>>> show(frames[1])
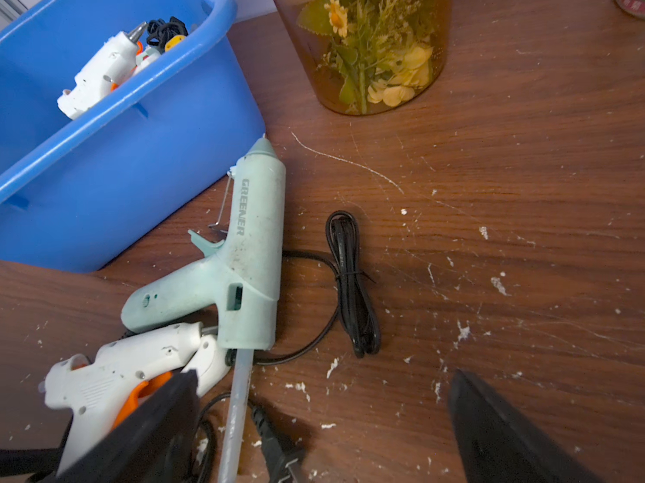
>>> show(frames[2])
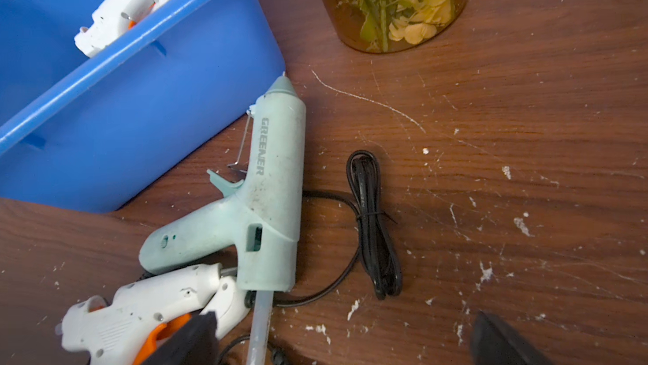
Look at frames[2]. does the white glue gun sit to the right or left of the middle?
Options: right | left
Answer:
left
